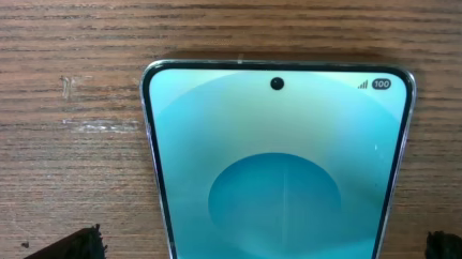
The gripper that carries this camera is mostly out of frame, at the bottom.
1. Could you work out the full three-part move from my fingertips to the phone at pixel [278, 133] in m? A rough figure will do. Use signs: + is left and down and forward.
[0.00, -0.03, 0.01]
